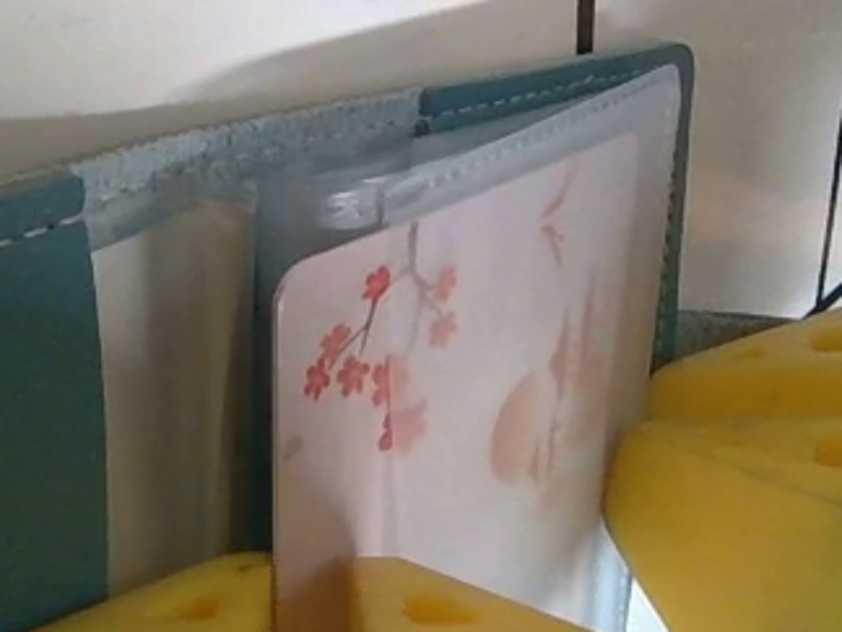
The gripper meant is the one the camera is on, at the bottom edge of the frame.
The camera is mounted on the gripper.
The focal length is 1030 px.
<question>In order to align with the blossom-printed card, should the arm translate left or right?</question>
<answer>right</answer>
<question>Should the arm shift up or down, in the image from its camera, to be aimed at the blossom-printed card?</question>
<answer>up</answer>
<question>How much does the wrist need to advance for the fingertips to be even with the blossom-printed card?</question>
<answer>around 0.6 inches</answer>
